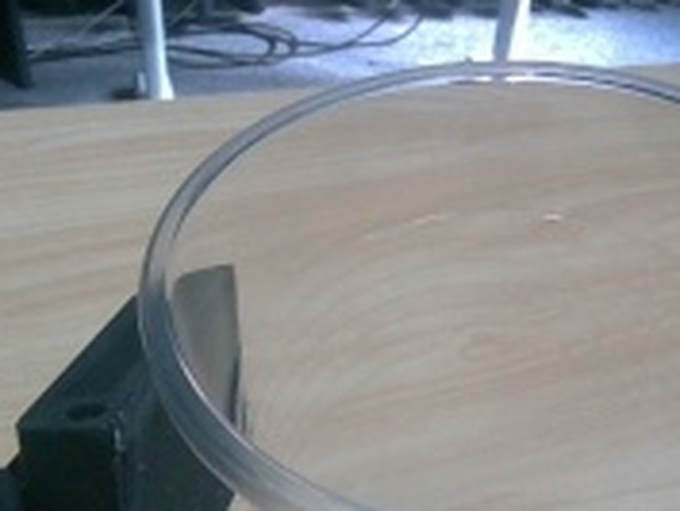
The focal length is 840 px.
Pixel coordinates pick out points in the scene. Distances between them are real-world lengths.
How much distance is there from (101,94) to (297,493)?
1.764m

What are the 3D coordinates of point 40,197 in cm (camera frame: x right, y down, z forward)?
(-10.7, -2.0, 31.3)

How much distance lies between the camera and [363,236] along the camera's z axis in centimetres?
10.1

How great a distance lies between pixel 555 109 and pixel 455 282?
0.083ft

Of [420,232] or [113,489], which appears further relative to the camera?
[420,232]

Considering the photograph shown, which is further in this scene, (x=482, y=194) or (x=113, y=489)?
(x=482, y=194)

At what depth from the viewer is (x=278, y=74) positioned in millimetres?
1863

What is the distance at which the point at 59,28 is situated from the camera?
77.62 inches

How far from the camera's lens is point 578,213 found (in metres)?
0.099

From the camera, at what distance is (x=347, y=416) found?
0.379 ft

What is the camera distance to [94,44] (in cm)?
192.3

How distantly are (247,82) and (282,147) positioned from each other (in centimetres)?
178.3

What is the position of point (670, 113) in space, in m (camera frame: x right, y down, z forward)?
(0.036, -0.016, 0.090)

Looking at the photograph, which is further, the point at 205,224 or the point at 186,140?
the point at 186,140

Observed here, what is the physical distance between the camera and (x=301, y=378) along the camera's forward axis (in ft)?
0.348

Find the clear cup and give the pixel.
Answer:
[528, 416]

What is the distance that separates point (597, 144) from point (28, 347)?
0.197 m

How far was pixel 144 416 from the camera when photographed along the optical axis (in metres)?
0.073
